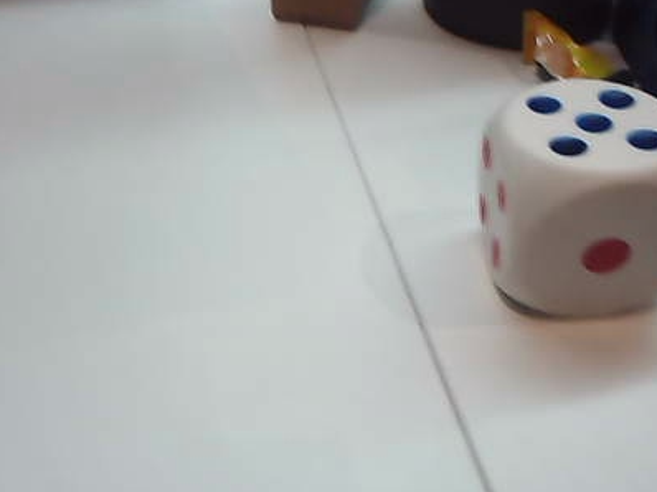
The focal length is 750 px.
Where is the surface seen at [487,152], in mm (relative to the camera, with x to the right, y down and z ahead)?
(75, -44, 349)

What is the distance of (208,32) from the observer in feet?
1.914

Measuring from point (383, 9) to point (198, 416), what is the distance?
40.0 cm

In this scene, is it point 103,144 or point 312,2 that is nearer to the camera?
point 103,144

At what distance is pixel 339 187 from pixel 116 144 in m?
0.145

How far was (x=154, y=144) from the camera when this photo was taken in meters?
0.474

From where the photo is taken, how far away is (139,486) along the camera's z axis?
29.6 cm

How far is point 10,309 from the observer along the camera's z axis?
1.223 ft

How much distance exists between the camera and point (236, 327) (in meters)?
0.357

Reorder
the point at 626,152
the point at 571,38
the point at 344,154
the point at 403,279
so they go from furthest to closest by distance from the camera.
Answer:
the point at 571,38, the point at 344,154, the point at 403,279, the point at 626,152

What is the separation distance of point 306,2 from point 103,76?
0.519ft

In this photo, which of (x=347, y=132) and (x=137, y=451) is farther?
(x=347, y=132)

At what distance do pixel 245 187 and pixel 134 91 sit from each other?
0.137 m

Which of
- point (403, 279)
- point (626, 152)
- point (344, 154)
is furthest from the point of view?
point (344, 154)

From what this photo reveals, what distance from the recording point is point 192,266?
1.279 feet

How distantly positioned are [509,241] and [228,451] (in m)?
0.150

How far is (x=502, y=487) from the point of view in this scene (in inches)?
11.27

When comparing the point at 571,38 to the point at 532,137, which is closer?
the point at 532,137

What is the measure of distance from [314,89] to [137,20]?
0.569 feet

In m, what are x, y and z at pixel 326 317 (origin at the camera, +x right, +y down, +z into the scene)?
(-0.001, 0.034, 0.359)

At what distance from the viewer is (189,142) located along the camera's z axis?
1.556ft

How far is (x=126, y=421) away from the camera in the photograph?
0.319 meters

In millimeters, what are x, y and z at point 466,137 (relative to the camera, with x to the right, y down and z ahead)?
(87, -68, 469)
